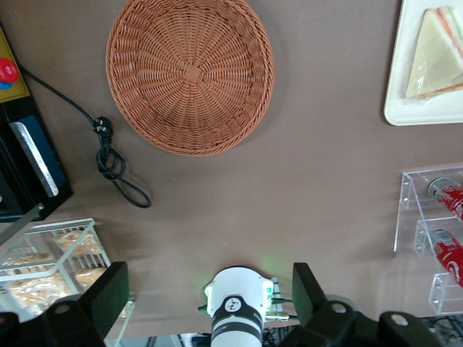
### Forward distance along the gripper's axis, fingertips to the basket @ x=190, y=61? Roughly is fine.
About 15 in

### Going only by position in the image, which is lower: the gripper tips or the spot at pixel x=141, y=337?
The spot at pixel x=141, y=337

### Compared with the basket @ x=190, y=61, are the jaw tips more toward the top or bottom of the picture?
Bottom

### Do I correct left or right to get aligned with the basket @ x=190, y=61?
Left

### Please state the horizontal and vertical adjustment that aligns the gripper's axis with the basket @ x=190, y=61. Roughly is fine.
Left 3 in, up 8 in

